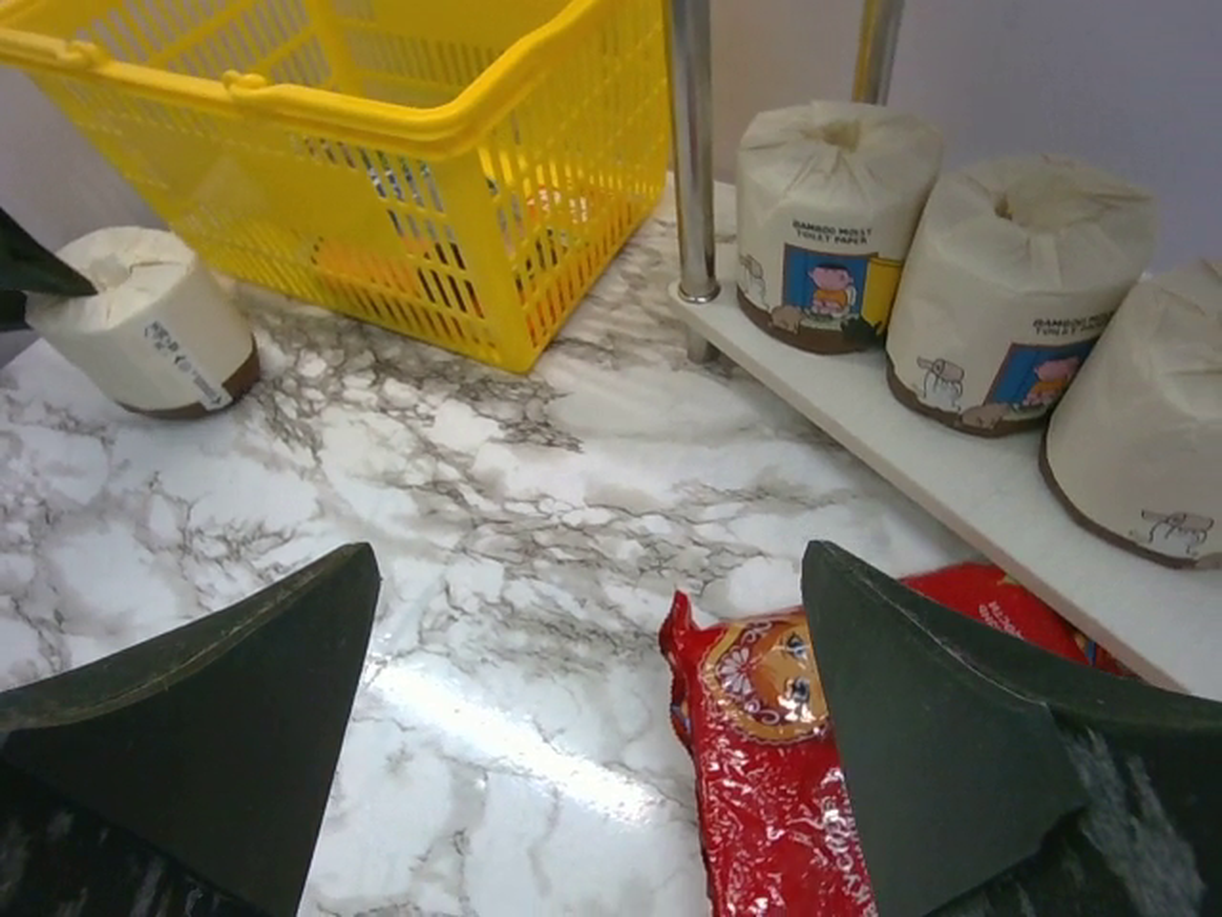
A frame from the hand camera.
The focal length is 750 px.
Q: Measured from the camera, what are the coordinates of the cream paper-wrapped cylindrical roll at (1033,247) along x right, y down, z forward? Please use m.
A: (0.201, -0.104, 0.358)
